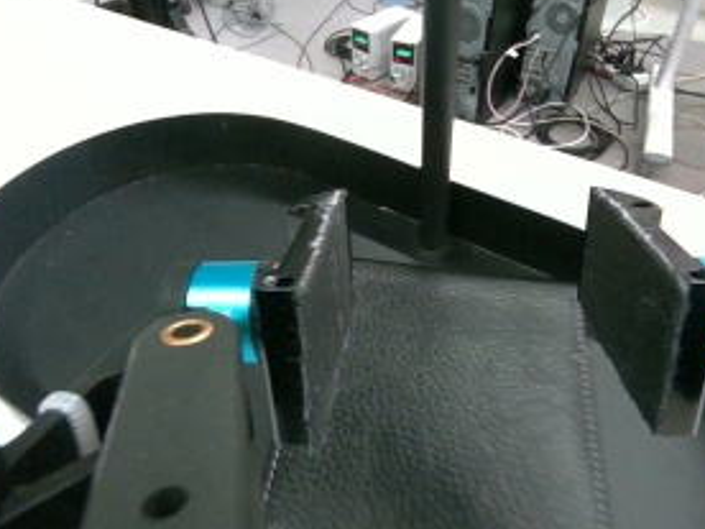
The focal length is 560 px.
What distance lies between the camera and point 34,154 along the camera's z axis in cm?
30.2

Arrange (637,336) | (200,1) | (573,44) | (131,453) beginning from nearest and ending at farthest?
(131,453) → (637,336) → (573,44) → (200,1)

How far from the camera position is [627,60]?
1.631 metres

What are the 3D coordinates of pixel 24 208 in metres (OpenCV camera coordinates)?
(-0.131, -0.023, 0.242)

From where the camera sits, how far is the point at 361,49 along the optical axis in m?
1.469

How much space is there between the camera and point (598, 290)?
0.107 metres

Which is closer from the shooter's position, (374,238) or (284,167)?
(374,238)

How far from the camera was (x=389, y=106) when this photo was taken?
14.12 inches

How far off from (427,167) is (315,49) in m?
1.812

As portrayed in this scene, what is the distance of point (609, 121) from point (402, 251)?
4.757 feet

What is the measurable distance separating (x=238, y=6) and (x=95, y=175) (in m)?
2.110

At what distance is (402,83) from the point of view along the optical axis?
1470 mm

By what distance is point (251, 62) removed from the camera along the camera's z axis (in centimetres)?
40.0

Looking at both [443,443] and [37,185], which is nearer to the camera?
[443,443]

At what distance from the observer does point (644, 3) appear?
6.289ft

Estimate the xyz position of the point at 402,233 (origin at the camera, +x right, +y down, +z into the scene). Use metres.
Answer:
(0.022, -0.013, 0.242)

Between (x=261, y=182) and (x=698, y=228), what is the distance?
0.715ft

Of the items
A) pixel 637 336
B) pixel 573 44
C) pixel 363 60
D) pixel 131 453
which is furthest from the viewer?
pixel 363 60

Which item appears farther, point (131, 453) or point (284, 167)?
point (284, 167)

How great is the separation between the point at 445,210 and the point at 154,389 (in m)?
0.169

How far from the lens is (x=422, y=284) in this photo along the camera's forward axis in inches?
7.87

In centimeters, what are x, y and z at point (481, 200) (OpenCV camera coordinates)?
(5.1, -2.5, 21.5)

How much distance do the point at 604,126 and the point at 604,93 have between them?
0.619 ft
